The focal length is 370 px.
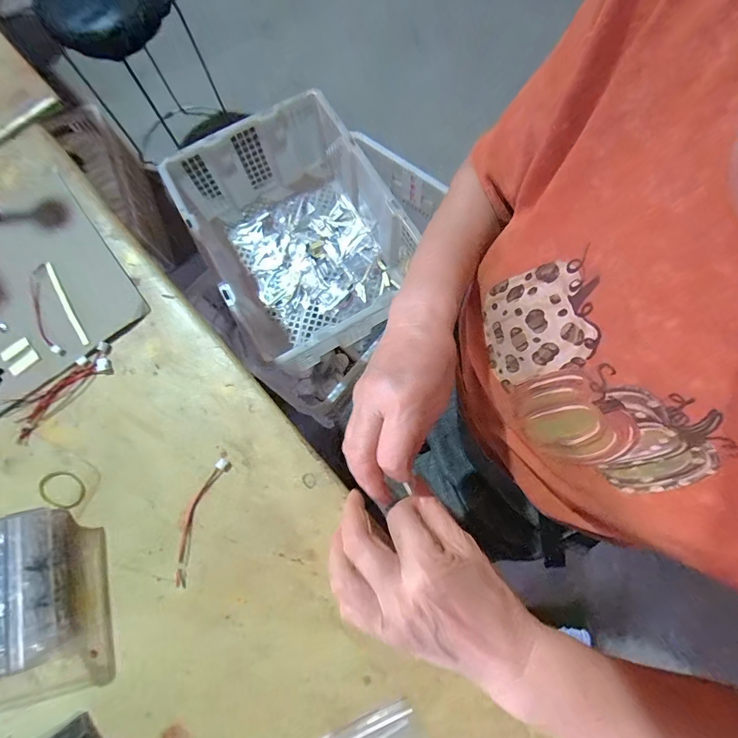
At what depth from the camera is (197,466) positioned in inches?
12.80

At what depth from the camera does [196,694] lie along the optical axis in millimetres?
284

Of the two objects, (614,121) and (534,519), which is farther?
(534,519)

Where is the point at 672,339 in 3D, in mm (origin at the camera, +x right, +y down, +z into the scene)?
(159, -15, 197)

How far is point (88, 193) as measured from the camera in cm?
39.6

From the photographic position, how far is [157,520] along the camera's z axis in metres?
0.314

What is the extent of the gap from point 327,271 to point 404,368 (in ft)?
2.036

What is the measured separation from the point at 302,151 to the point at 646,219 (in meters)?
0.832

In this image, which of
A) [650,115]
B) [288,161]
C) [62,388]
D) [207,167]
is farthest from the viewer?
[288,161]

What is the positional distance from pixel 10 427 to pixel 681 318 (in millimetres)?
512

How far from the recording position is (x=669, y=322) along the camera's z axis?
0.195 m

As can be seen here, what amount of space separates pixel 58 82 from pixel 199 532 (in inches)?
61.50

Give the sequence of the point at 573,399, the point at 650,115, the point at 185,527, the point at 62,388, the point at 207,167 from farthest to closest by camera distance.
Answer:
the point at 207,167, the point at 62,388, the point at 185,527, the point at 573,399, the point at 650,115

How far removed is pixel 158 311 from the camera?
1.190 ft

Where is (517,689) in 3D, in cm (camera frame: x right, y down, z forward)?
(8.7, 18.8, 21.9)

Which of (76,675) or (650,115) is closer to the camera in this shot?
(650,115)

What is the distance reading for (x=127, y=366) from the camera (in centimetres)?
35.2

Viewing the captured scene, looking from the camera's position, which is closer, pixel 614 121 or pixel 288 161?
pixel 614 121

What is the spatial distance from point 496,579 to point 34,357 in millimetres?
439

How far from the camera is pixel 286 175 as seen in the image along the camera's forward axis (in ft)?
2.893

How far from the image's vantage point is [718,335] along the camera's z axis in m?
0.176

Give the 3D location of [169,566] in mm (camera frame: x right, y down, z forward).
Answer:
(-163, 161, 305)

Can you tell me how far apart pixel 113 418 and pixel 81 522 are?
0.089 m
